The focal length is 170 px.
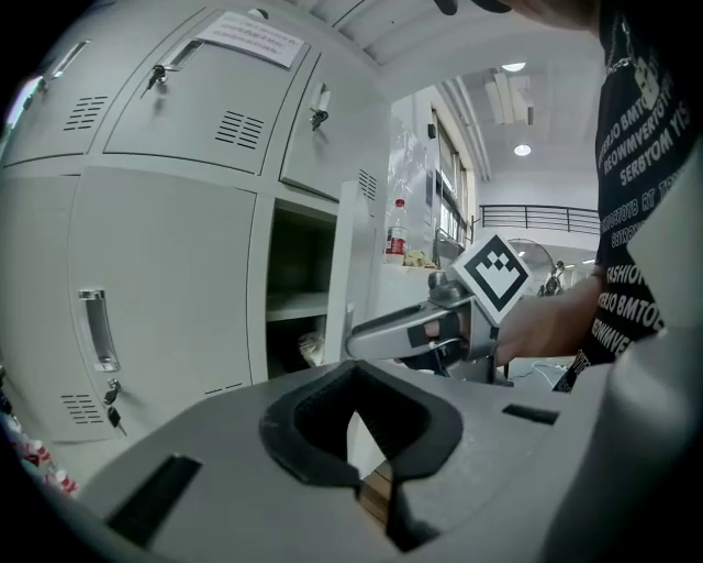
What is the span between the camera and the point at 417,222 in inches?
28.94

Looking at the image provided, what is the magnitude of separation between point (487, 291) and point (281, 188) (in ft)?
1.03

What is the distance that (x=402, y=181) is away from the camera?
61.5 cm

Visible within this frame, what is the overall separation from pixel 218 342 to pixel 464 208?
588.4cm

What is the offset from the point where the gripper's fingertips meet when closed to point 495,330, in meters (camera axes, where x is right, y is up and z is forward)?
(0.115, 0.010, 0.003)

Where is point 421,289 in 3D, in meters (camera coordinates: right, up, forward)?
(0.221, -0.030, 0.511)

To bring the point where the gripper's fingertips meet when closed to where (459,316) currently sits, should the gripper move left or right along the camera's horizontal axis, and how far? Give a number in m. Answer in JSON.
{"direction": "right", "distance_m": 0.087}

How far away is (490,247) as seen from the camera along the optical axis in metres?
0.12

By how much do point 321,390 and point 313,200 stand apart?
305 mm

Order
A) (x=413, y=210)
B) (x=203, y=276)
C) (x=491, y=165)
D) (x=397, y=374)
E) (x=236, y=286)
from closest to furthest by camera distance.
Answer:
(x=397, y=374) → (x=203, y=276) → (x=236, y=286) → (x=413, y=210) → (x=491, y=165)

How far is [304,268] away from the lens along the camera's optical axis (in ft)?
2.36

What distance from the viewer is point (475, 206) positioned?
424.4 centimetres

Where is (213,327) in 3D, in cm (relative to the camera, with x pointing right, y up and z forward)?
(-20.6, -6.9, 20.0)

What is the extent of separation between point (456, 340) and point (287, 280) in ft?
2.15

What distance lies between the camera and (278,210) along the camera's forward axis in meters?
0.29

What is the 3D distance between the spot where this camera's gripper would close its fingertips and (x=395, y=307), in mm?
360

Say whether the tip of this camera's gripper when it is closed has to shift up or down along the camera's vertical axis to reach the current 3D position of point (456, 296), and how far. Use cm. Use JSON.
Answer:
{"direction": "up", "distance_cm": 3.9}

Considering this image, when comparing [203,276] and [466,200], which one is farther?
[466,200]

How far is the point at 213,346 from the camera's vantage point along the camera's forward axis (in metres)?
0.20

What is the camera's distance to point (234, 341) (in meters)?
0.23

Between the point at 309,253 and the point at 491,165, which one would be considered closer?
the point at 309,253

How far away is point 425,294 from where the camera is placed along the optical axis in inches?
21.21

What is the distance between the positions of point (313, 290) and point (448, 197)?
3589mm

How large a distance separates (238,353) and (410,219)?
74.3 cm

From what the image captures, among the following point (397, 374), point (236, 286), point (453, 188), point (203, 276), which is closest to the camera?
point (397, 374)

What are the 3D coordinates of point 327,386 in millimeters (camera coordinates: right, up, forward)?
(-13, -55, 76)

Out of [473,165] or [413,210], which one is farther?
[473,165]
